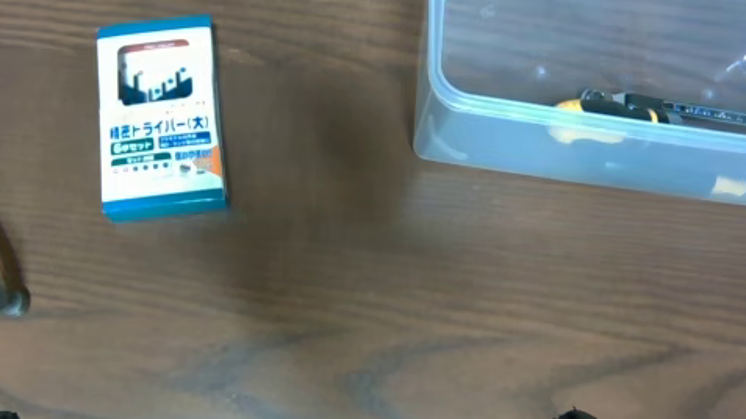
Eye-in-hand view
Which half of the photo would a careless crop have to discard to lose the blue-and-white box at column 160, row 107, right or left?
left
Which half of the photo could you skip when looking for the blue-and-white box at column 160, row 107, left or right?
right
